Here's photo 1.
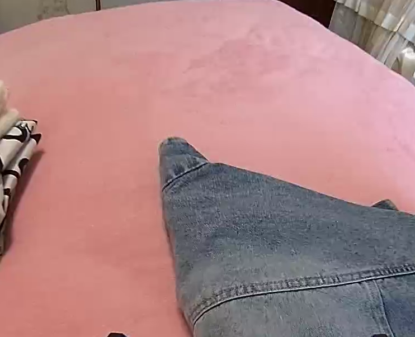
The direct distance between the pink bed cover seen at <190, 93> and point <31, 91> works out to 345 millimetres.
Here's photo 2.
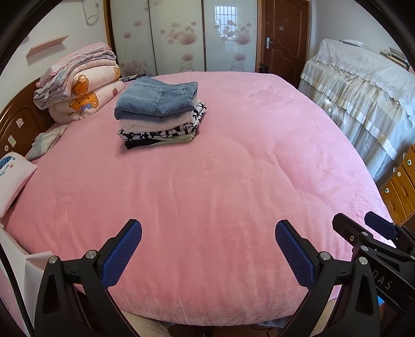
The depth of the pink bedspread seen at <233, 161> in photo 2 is 468 millimetres.
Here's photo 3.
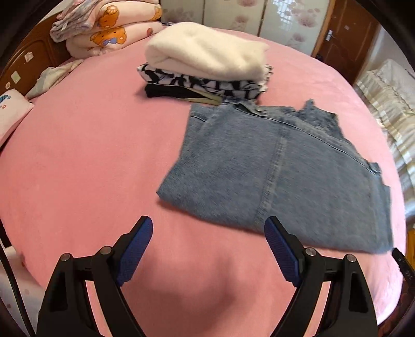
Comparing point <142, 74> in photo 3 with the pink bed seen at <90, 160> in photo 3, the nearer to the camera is the pink bed seen at <90, 160> in photo 3.
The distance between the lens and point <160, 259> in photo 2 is 285 millimetres.
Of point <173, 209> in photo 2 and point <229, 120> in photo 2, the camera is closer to point <173, 209> in photo 2.
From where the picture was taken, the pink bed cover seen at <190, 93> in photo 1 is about 576 millimetres away.
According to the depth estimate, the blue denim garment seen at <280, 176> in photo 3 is 241 millimetres from the camera.
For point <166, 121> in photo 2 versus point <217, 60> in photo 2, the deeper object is point <217, 60> in photo 2.
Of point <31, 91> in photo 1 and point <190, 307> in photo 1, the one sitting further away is point <31, 91> in photo 1.
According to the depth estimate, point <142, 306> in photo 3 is 140 millimetres from the camera.
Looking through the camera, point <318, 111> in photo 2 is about 702 millimetres away.
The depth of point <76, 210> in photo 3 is 188 millimetres.
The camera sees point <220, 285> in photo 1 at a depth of 242 millimetres.
